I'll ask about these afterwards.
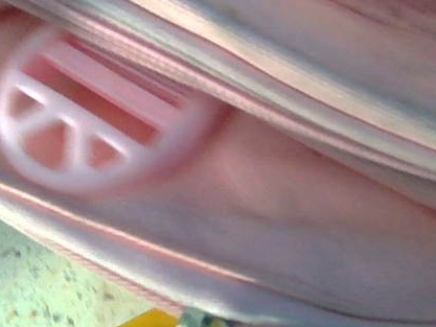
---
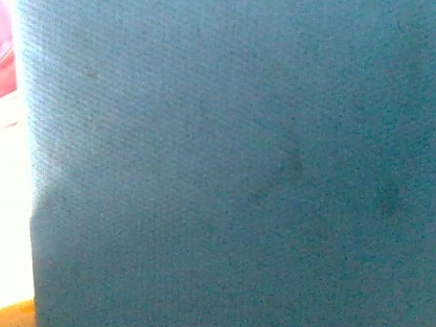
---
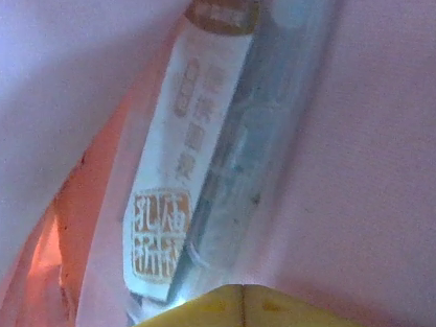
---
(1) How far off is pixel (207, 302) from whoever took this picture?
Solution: About 81 millimeters.
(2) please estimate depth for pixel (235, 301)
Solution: About 81 millimeters.
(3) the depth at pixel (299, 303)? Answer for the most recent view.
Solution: About 79 millimeters.
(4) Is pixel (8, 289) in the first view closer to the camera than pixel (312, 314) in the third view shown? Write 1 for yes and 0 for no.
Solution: 0
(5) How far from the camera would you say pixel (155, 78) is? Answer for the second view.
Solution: About 56 millimeters.
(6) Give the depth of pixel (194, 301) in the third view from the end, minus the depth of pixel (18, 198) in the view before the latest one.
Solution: -200 millimeters.
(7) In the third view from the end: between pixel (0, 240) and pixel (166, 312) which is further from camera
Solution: Pixel (0, 240).
